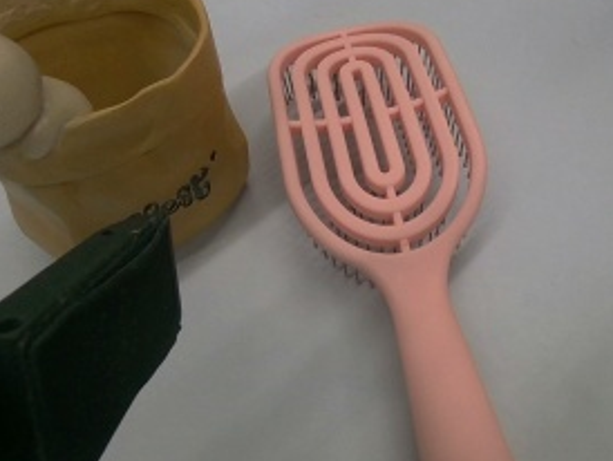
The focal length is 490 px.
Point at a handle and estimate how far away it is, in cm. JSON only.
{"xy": [459, 435], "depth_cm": 13.3}
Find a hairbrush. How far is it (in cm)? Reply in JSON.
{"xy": [381, 146], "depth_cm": 18.2}
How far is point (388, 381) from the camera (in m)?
0.167
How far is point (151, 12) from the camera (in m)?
0.165
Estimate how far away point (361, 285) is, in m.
0.185
